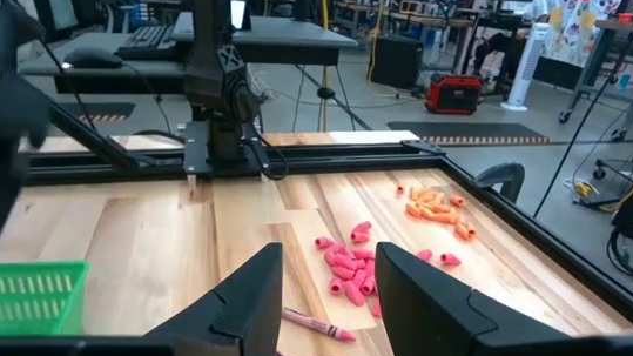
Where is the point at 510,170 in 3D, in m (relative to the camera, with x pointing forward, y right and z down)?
(0.594, 0.295, -0.012)

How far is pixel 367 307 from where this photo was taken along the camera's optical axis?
14.26 inches

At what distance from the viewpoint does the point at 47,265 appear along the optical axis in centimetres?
28.8

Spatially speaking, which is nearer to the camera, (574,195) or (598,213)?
(598,213)

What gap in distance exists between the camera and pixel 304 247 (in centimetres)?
43.6

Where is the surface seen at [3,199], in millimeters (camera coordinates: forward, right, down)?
(221, -191, 13)

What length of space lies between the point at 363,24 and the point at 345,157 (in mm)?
4835

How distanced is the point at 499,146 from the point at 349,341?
320.5cm

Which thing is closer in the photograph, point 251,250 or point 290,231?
point 251,250

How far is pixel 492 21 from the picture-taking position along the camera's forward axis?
390.1cm

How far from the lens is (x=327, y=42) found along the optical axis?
3.211 feet

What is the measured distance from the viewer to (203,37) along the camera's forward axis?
477 mm

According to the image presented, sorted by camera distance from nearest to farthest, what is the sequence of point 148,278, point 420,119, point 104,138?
point 148,278 → point 104,138 → point 420,119

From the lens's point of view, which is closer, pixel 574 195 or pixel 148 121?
pixel 574 195

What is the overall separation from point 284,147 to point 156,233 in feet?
0.94

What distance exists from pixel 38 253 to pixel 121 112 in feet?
9.31

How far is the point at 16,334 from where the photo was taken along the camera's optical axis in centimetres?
29.2

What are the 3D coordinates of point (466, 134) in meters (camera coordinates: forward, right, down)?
(3.298, 1.272, -0.367)

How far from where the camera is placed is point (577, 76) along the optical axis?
4.70 m

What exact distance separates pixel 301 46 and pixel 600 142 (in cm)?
352.4

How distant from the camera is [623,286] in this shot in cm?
39.6

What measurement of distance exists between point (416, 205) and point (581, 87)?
158.77 inches

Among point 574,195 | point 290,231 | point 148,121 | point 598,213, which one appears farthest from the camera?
point 148,121
